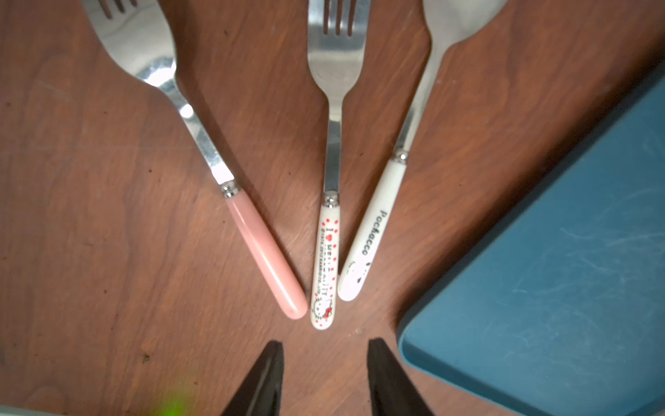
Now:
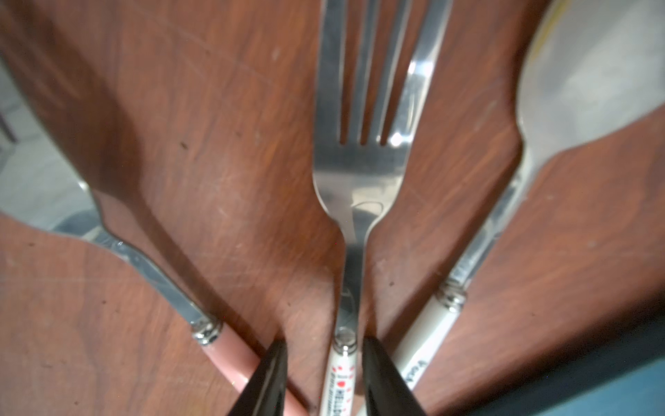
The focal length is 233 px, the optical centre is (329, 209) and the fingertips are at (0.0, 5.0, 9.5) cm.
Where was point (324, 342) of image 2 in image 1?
[314, 211]
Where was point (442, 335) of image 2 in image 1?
[397, 186]
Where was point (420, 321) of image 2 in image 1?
[382, 183]
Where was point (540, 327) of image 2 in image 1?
[467, 198]
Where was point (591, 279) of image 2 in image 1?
[491, 152]
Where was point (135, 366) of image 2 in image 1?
[164, 243]
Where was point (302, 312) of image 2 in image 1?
[299, 181]
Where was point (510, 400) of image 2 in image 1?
[454, 265]
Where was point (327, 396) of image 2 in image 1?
[318, 255]
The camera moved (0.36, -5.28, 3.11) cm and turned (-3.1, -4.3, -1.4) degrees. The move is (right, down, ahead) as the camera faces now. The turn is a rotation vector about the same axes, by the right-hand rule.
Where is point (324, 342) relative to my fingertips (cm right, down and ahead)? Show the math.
Same point in image 1: (314, 211)
Lens distortion: small
With the camera's turn undone = (314, 211) rotated by (3.1, 4.3, 1.4) degrees = (332, 198)
Shift in y = 198 - 342 = -144 px
Pixels from centre = 198 - 209 = -11 px
Depth = (focal length × move down - pixels from centre × move ahead) / shift = (233 × (-5.28) - (-11) × 3.11) / (-144) = (-1230.24 - (-34.21)) / (-144) = -1196.03 / (-144) = 8.3 cm
Right of the camera ≈ -0.2 cm
Down from the camera ≈ 4.4 cm
Offset = (right, down, depth) - fingertips = (-0.2, 4.4, 8.3) - (0.0, 5.0, 9.5) = (-0.2, -0.6, -1.2) cm
Would closing now pinch that exact spot? maybe
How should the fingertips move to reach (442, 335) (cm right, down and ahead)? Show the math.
Same point in image 1: (397, 186)
Lens distortion: small
With the camera's turn undone = (397, 186) rotated by (3.1, 4.3, 1.4) degrees = (418, 174)
Shift in y = 174 - 335 = -161 px
Pixels from centre = 174 - 209 = -35 px
Depth = (focal length × move down - pixels from centre × move ahead) / shift = (233 × (-5.28) - (-35) × 3.11) / (-161) = (-1230.24 - (-108.85)) / (-161) = -1121.39 / (-161) = 7.0 cm
Right of the camera ≈ 3.4 cm
Down from the camera ≈ 3.5 cm
Offset = (right, down, depth) - fingertips = (3.4, 3.5, 7.0) - (0.0, 5.0, 9.5) = (3.4, -1.5, -2.5) cm
Would closing now pinch that exact spot? no
